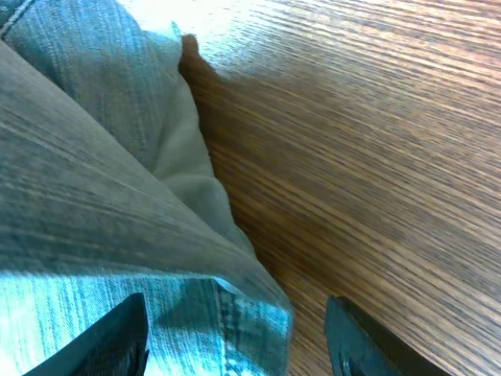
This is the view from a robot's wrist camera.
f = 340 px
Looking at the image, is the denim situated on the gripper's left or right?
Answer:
Left
